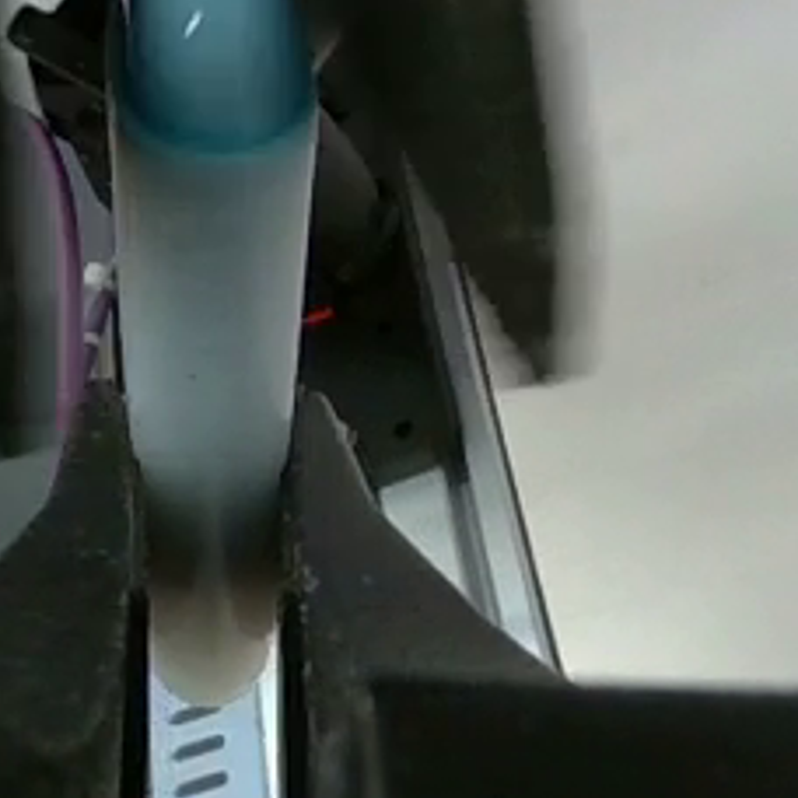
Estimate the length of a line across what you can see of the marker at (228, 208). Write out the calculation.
Physical size ≈ 1.3 cm
Edge pixels: (117, 208), (309, 208)
Size in pixels = 309 − 117 = 192 px
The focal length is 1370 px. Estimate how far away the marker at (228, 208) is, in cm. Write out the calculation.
Depth = focal length × physical size ÷ size in pixels = 1370 × 1.3 ÷ 192 = 9.3 cm
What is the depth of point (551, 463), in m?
0.403
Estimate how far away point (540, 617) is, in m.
0.379
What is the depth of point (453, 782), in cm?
3.3
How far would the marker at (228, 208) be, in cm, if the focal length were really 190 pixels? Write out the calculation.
Depth = focal length × physical size ÷ size in pixels = 190 × 1.3 ÷ 192 = 1.3 cm
